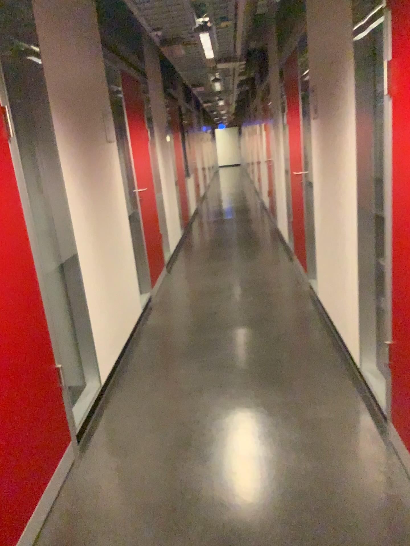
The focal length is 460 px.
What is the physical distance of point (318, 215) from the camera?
3441 mm

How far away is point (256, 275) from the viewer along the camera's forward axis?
480 cm

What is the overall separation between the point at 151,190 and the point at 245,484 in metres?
3.45

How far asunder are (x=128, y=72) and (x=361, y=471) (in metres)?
3.71

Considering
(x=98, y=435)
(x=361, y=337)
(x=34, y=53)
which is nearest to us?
(x=34, y=53)

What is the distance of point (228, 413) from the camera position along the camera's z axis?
95.8 inches

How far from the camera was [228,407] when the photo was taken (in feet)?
8.18

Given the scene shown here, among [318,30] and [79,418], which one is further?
[318,30]

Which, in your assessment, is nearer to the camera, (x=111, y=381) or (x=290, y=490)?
(x=290, y=490)

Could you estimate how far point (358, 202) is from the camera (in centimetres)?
235

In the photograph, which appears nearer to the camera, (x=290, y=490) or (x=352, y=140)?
(x=290, y=490)

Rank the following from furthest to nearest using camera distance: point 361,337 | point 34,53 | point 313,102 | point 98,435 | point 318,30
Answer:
1. point 313,102
2. point 318,30
3. point 361,337
4. point 98,435
5. point 34,53

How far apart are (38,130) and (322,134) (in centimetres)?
176

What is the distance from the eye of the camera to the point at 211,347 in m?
3.26

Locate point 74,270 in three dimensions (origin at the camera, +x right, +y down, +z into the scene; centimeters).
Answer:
(-72, 2, 255)

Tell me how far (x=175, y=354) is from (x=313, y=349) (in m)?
0.95

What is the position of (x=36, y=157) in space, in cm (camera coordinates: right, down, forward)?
(-86, -56, 234)

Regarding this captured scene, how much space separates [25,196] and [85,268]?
2.22 feet

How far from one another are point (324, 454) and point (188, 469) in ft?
2.02

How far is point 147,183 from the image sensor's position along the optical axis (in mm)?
4660

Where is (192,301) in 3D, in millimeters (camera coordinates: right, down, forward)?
(-110, 313, 4238)

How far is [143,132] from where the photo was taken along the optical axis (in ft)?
15.1

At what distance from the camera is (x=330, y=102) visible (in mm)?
2678
